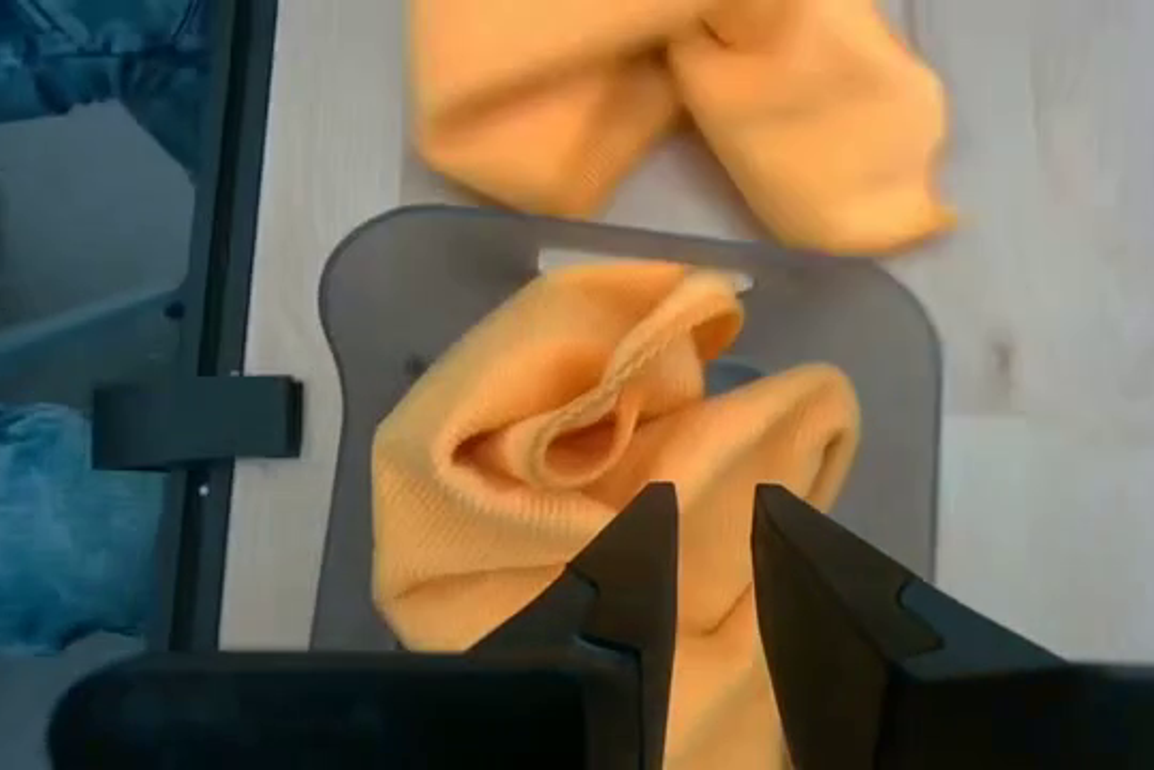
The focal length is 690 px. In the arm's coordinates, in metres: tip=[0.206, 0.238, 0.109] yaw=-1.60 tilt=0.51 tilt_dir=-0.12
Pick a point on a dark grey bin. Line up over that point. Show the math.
Dark grey bin: pixel (885, 341)
Going straight down, the gripper lands at: (665, 497)
Error right in the picture ≈ 0.078 m
Error up in the picture ≈ 0.055 m
Picture right, in the arm's axes = (cos(yaw), sin(yaw)) = (cos(-1.60), sin(-1.60)) = (-0.029, -1.000)
Picture up, in the arm's axes = (-sin(yaw), cos(yaw)) = (1.000, -0.029)
Move = error right · picture right + error up · picture up = 0.078 · (-0.029, -1.000) + 0.055 · (1.000, -0.029) = (0.053, -0.080) m
Target = tip + move = (0.206, 0.238) + (0.053, -0.080) = (0.259, 0.158) m
Distance to move = √(0.053² + (-0.080)²) = 0.096 m
Lined up to begin with (within 0.02 m)? 0.096 ≥ 0.02, so no
